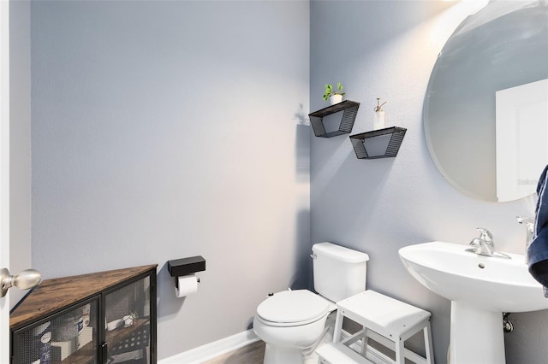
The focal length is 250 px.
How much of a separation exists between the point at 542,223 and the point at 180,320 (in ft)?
5.77

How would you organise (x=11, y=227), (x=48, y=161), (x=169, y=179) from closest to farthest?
(x=11, y=227), (x=48, y=161), (x=169, y=179)

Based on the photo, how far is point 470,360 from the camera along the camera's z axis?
96 cm

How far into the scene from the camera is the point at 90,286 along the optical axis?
3.84 feet

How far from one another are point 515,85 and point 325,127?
112 centimetres

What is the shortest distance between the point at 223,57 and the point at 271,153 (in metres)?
0.76

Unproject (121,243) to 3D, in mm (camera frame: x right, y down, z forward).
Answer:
(-866, 352, 1409)

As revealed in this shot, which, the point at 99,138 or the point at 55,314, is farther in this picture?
the point at 99,138

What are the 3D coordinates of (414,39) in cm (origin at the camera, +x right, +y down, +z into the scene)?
(79, -79, 139)

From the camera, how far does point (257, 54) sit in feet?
6.17

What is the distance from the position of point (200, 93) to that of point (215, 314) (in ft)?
4.91

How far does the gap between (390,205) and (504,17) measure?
39.6 inches

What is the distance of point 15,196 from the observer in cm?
102

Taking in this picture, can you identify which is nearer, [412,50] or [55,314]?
[55,314]

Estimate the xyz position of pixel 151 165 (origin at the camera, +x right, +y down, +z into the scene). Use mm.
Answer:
(-734, -100, 1497)

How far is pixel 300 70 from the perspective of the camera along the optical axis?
210cm

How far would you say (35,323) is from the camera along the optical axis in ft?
2.98

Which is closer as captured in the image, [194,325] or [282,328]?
[282,328]

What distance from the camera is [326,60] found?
77.5 inches

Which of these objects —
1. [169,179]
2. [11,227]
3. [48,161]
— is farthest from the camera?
[169,179]

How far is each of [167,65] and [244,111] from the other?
56 centimetres

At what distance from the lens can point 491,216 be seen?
1.10 metres

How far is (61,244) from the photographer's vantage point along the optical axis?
1.27 m
